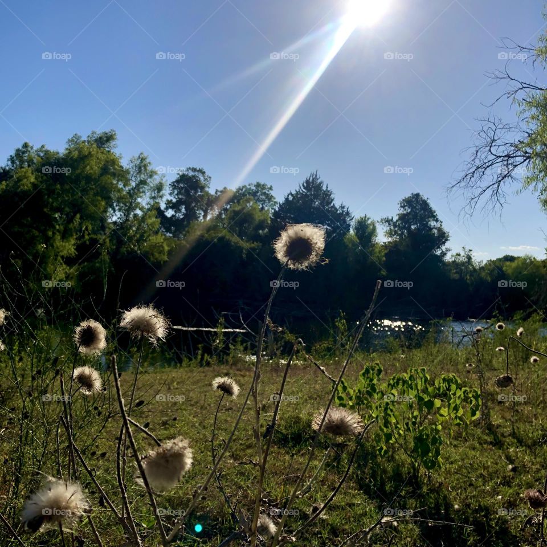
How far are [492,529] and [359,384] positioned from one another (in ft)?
4.73

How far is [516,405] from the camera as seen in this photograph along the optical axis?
5.32 m

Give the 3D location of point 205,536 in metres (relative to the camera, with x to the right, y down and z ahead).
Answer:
(-0.43, 1.66, 2.62)

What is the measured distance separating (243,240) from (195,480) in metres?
30.0

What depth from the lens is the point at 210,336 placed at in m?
11.8

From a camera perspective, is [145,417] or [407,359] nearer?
[145,417]

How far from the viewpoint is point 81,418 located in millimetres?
2863

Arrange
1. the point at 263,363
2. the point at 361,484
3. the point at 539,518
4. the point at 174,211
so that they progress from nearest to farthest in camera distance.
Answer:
the point at 539,518 → the point at 361,484 → the point at 263,363 → the point at 174,211

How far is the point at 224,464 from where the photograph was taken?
3.67 metres

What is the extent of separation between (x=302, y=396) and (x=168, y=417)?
1.81 m

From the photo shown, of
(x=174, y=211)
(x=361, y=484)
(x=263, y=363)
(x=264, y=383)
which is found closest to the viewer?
(x=361, y=484)

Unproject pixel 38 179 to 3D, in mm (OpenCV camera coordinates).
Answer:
(-13027, -5195, 23016)

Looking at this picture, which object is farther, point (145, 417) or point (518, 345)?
point (518, 345)

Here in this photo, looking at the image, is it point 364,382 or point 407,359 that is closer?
point 364,382

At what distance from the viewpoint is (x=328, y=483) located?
133 inches

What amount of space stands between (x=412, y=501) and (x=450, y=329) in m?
8.89

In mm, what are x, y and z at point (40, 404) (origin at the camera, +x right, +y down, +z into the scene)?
(-1388, 781, 2471)

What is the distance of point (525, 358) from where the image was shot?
24.1ft

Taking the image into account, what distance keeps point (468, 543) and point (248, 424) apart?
8.60 feet

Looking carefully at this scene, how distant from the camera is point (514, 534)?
8.90ft

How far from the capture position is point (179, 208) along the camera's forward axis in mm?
53469

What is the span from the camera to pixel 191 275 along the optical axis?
28.2m

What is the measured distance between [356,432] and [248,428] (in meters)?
3.60
